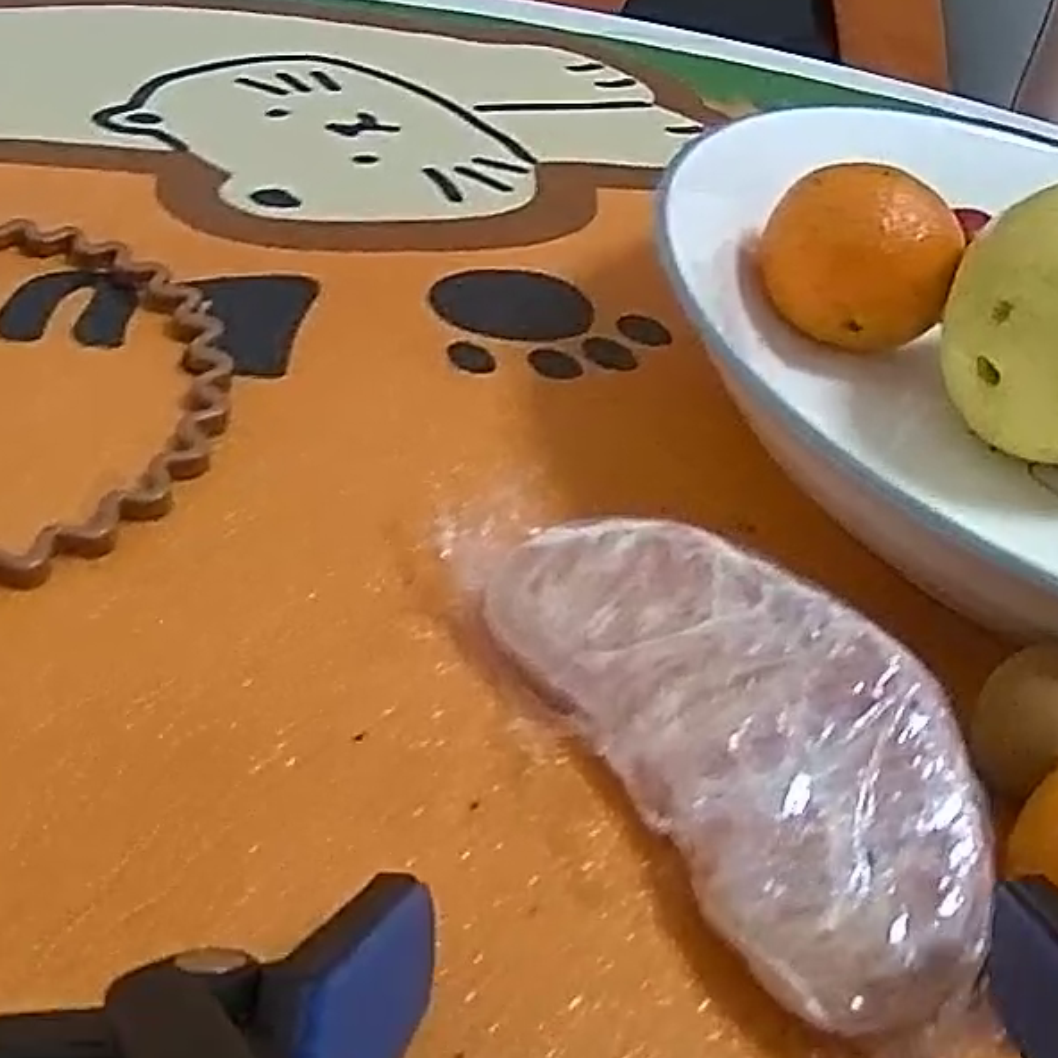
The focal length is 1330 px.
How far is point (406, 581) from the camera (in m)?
0.22
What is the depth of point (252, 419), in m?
0.24
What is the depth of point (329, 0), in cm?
42.0
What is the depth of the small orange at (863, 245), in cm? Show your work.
Real span ~ 4.2 cm
Opposite edges: (814, 343), (901, 170)
Span in pixels = sqrt((901 - 814)**2 + (343 - 170)**2) = 194 px
Distance from the camera = focal length * real span / span in pixels = 1330 * 4.2 / 194 = 28.8 cm
